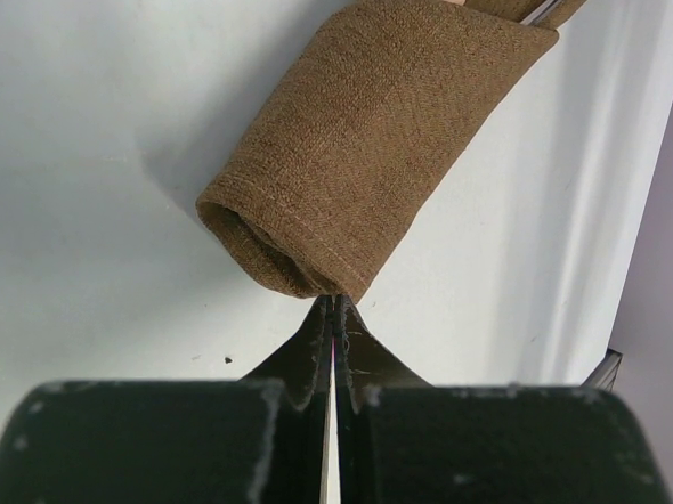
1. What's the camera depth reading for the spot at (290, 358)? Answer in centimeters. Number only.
9.2
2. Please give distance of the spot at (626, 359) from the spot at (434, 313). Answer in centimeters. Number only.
58.7
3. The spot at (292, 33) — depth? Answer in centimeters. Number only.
13.9
